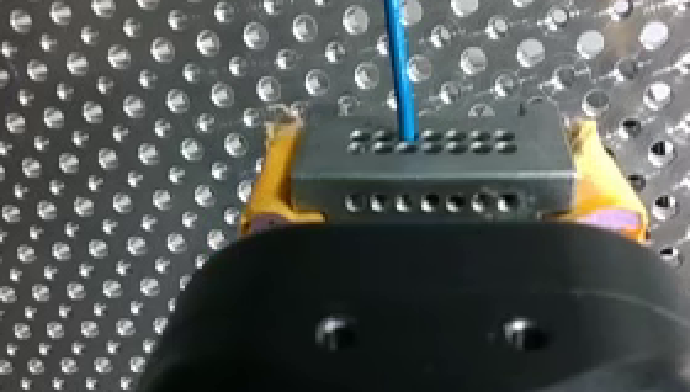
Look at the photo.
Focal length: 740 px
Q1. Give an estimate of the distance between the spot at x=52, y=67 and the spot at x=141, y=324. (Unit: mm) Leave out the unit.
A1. 120

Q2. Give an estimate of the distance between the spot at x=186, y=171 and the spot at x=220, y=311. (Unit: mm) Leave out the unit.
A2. 239

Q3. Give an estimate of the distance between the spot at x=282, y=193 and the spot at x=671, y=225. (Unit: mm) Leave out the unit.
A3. 187

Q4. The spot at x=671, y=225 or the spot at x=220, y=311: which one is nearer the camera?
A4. spot at x=220, y=311

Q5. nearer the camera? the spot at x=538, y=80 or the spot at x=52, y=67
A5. spot at x=538, y=80

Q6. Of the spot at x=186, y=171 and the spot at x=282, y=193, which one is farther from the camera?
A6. spot at x=186, y=171

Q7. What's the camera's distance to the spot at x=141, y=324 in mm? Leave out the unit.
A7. 350

